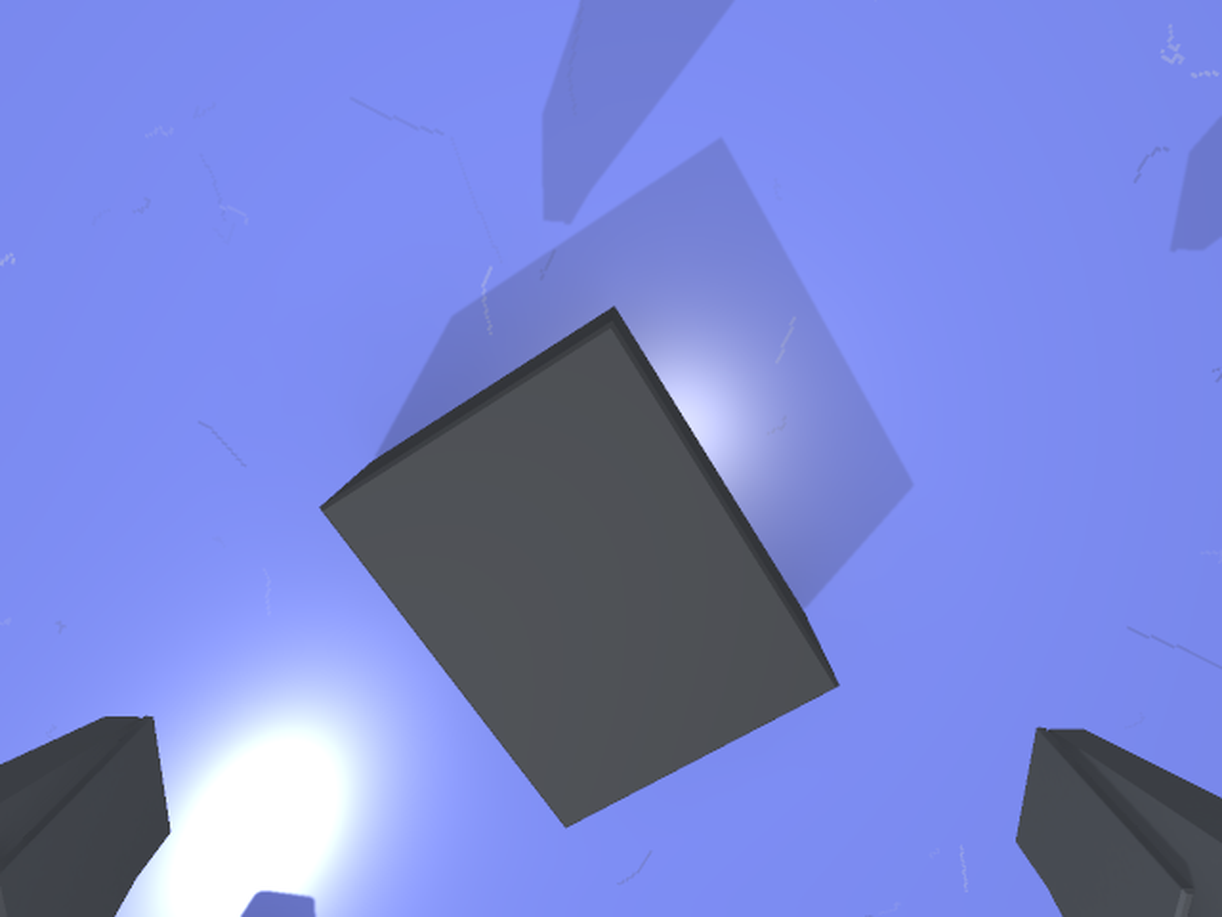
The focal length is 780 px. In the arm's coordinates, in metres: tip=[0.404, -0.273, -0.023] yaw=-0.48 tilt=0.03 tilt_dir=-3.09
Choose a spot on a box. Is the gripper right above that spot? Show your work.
Box: pixel (583, 574)
Going straight down, the gripper lands at: (604, 621)
Offset right in the image ≈ -0.004 m
Offset up in the image ≈ 0.009 m
Image right, in the arm's axes = (cos(yaw), sin(yaw)) = (cos(-0.48), sin(-0.48)) = (0.887, -0.462)
Image up, in the arm's axes = (-sin(yaw), cos(yaw)) = (0.462, 0.887)
Move = offset right * image right + offset up * image up = -0.004 * (0.887, -0.462) + 0.009 * (0.462, 0.887) = (0.001, 0.010) m
Goal = tip + move = (0.404, -0.273) + (0.001, 0.010) = (0.405, -0.263) m
Distance to move = sqrt(0.001^2 + 0.010^2) = 0.010 m
Lined up (within 0.02 m)? 0.010 < 0.02, so yes
